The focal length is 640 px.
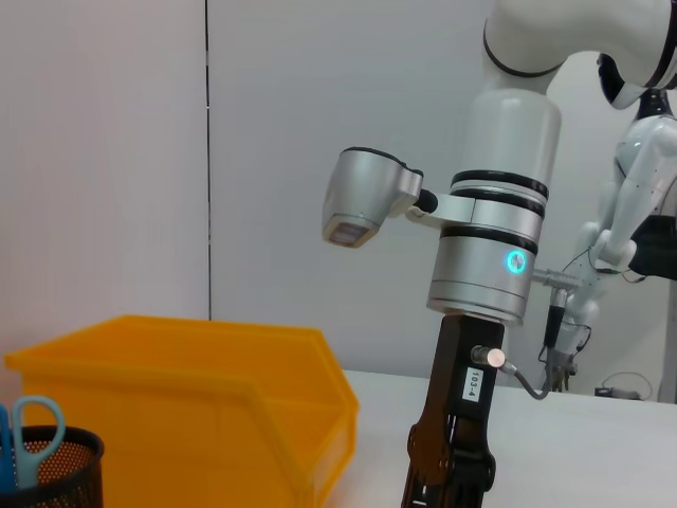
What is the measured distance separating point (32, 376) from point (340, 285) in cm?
46.5

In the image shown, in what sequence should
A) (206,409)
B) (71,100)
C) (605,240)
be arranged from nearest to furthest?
(206,409) → (71,100) → (605,240)

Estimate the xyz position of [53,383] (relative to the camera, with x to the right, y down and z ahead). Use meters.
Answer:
(-0.185, 0.085, 0.433)

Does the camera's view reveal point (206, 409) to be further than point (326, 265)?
No

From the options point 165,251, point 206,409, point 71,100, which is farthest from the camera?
point 165,251

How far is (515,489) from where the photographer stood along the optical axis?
506 mm

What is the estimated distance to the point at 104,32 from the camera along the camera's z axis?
64.6cm

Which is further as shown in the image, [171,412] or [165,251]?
[165,251]

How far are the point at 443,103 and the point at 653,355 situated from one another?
165.4cm

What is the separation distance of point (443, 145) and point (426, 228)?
104mm

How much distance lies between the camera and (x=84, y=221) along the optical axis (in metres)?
0.630

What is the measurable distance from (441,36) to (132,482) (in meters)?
0.605

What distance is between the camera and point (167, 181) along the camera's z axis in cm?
77.5

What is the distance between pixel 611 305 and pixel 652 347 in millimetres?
183

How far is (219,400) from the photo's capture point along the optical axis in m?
0.400

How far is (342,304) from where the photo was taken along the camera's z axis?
85.0 centimetres

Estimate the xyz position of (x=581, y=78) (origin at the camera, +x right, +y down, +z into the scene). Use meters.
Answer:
(0.794, -0.567, 2.069)

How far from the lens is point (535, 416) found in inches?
26.07

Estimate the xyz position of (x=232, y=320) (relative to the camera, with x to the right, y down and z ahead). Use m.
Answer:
(-0.137, 0.088, 0.891)

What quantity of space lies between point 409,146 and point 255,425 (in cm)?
49.7

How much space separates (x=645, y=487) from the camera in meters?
0.512

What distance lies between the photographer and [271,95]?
0.842m

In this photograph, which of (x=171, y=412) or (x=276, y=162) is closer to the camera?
(x=171, y=412)
